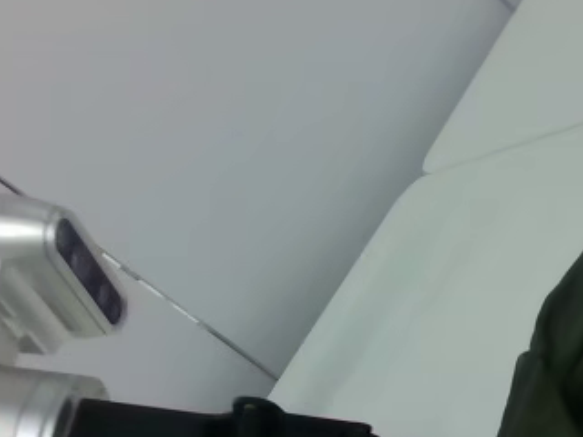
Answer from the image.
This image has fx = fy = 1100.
lens-to-spot at pixel (306,192) distance: 992 millimetres.
lens-to-spot at pixel (392,82) distance: 1019 millimetres.
lens-to-spot at pixel (531,81) distance: 860 millimetres.
lens-to-spot at pixel (412,161) distance: 1026 millimetres.
lens-to-spot at pixel (361,184) distance: 1010 millimetres.
